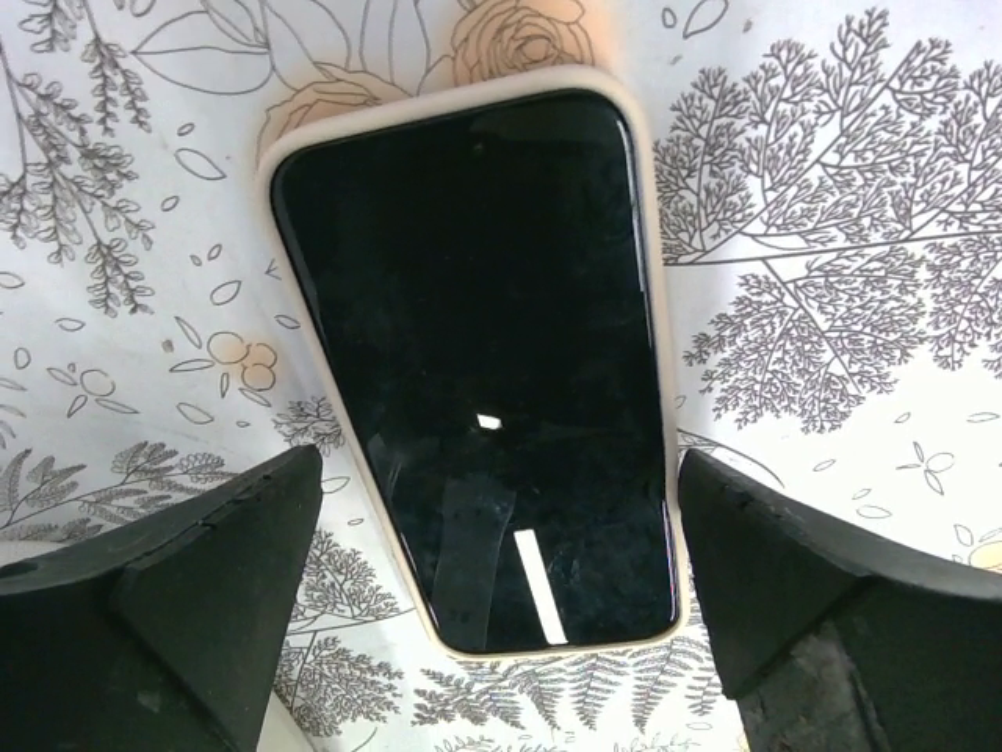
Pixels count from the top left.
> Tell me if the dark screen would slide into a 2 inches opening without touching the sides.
nope
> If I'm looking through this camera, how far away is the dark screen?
5.1 inches
